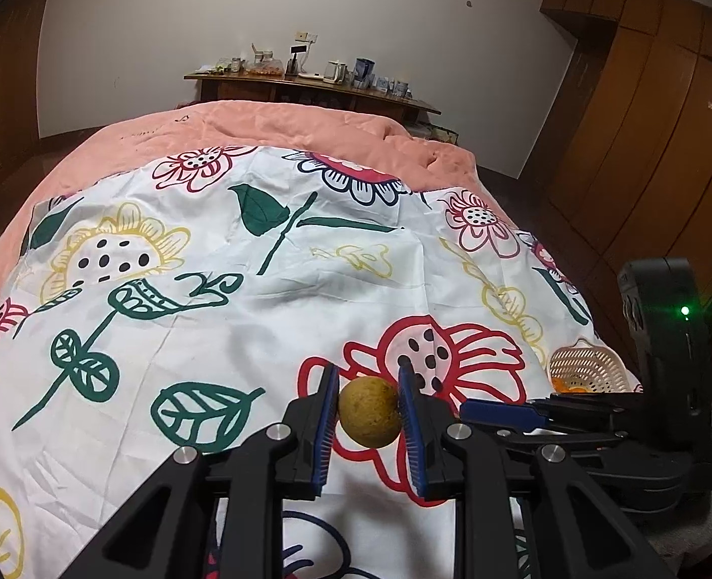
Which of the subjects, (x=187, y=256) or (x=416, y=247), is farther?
(x=187, y=256)

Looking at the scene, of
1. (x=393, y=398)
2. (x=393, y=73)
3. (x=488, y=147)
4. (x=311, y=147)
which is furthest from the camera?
(x=488, y=147)

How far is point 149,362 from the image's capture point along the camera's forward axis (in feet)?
0.502

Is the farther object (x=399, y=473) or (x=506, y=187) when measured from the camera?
(x=506, y=187)

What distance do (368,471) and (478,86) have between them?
3.250 metres

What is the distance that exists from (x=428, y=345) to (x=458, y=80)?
9.929 feet

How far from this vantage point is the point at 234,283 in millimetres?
253

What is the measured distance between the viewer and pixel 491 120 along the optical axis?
8.677ft

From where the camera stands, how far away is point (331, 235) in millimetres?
349

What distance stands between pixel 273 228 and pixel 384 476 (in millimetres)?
298

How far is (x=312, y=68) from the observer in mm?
2152

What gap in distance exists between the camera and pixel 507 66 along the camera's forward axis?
2.202 metres

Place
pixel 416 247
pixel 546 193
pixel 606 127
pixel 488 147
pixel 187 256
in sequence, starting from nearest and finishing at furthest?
pixel 416 247 → pixel 187 256 → pixel 606 127 → pixel 546 193 → pixel 488 147

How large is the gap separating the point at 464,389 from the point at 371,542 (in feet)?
0.471

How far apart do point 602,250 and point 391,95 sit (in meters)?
2.035

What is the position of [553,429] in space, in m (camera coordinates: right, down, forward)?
(0.122, 0.087, 0.149)

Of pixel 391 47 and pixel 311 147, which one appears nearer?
pixel 311 147

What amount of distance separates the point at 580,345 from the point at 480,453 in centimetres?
39.3

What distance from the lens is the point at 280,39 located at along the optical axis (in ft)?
6.253

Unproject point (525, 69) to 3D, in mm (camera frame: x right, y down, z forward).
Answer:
(1686, -2254, 2204)

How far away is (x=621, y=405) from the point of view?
0.119 metres

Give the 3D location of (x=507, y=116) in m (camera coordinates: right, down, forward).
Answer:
(1.562, -1.824, 2.606)

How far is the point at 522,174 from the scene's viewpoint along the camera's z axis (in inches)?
120.65
